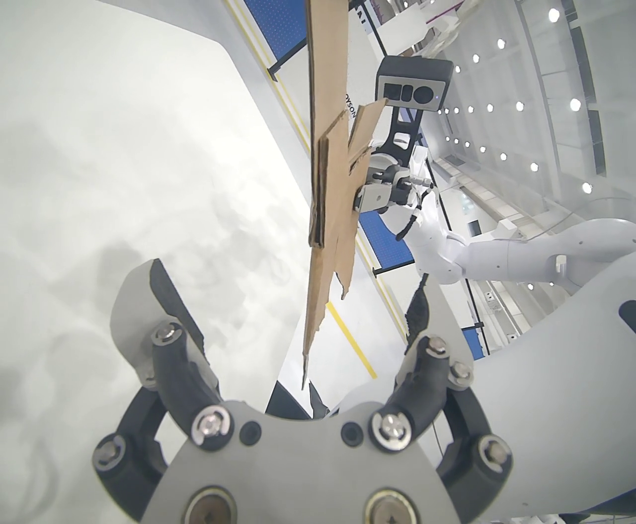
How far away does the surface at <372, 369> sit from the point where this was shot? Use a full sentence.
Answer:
The distance from the camera to the surface at <372, 369> is 228.5 centimeters.
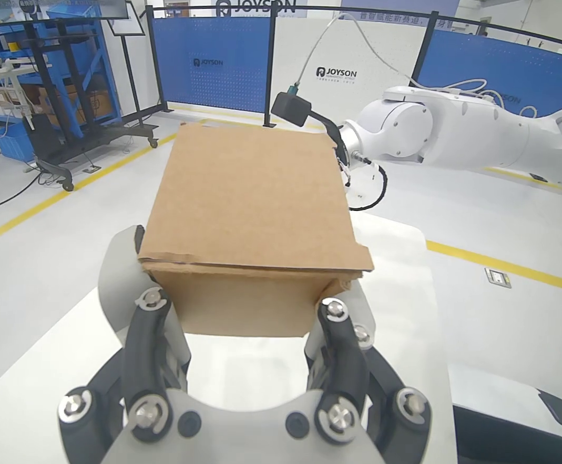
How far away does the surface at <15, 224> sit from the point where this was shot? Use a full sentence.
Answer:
The distance from the camera to the surface at <15, 224> is 132.8 centimeters.
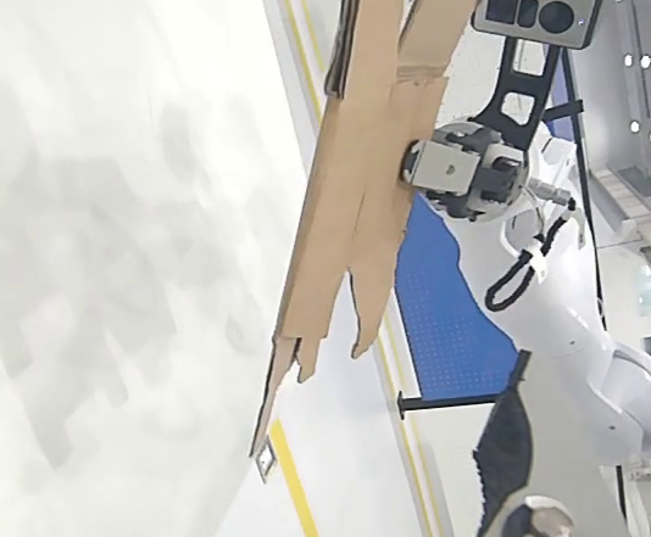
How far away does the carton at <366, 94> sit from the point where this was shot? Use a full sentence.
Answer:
The distance from the camera to the carton at <366, 94> is 23.0 centimeters.
